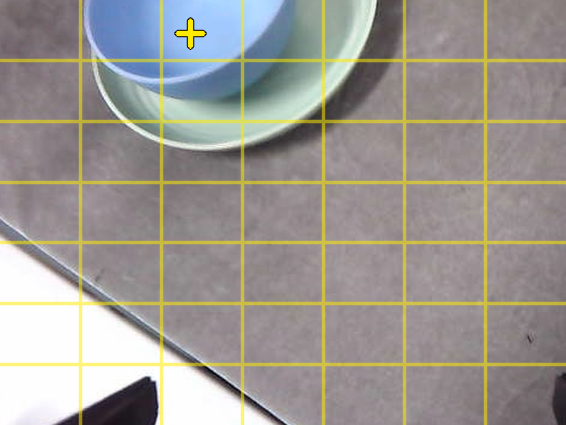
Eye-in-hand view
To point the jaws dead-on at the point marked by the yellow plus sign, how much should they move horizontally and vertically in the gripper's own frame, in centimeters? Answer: left by 11.6; up by 8.5
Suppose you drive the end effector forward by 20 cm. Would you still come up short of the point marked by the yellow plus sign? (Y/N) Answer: Y
